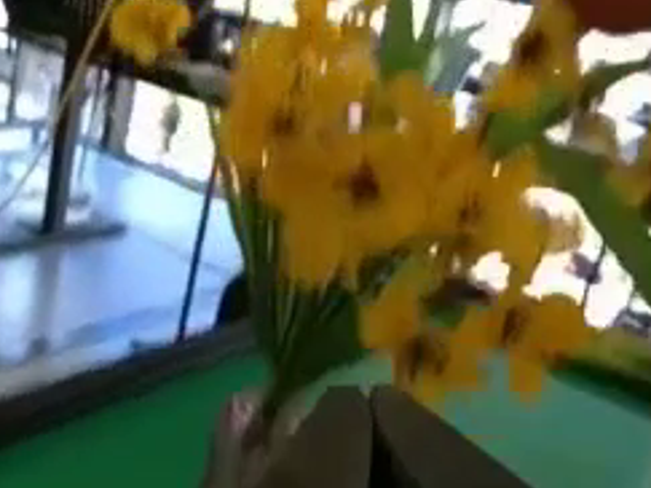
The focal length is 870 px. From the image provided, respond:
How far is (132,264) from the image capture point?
3.047 meters

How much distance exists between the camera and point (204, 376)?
1.900 ft

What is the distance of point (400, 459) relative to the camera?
0.275 ft

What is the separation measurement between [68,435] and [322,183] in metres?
0.314

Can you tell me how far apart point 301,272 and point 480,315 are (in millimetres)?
48

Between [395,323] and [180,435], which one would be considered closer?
[395,323]

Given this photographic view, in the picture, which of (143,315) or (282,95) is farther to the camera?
(143,315)

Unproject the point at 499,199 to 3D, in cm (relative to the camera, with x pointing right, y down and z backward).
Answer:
(4.4, -1.1, -22.5)

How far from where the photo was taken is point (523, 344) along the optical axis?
0.213m

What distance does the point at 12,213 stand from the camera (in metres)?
3.205

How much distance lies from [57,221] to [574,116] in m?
3.187

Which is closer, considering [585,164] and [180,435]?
[585,164]

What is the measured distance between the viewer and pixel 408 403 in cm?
10.1

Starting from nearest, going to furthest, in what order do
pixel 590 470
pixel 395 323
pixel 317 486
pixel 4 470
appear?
pixel 317 486 → pixel 395 323 → pixel 4 470 → pixel 590 470

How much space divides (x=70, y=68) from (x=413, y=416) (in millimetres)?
2589

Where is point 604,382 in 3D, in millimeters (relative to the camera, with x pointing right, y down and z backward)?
(238, 120, -758)

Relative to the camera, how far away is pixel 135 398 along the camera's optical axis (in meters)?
0.529

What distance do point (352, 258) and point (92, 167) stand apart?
390.9 centimetres

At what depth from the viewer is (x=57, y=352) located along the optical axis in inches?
91.38

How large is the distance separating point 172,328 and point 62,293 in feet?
1.236

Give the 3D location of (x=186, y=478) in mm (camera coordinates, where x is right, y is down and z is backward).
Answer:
(-76, 128, -463)

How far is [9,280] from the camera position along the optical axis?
267.0 centimetres

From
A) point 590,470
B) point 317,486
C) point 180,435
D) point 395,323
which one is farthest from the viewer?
point 590,470
